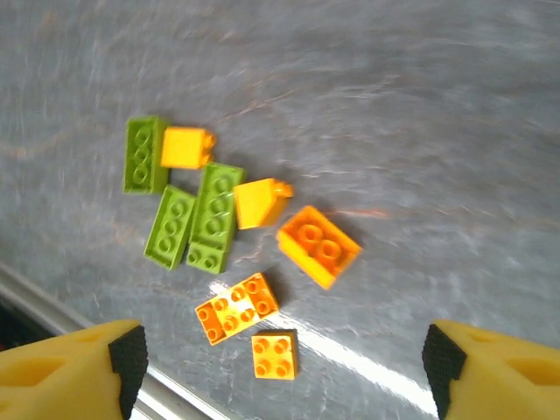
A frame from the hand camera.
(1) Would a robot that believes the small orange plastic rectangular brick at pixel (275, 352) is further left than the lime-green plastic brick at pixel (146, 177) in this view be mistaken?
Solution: yes
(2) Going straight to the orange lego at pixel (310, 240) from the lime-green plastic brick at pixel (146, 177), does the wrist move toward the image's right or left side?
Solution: right
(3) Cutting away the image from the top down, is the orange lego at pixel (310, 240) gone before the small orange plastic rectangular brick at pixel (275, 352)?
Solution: yes
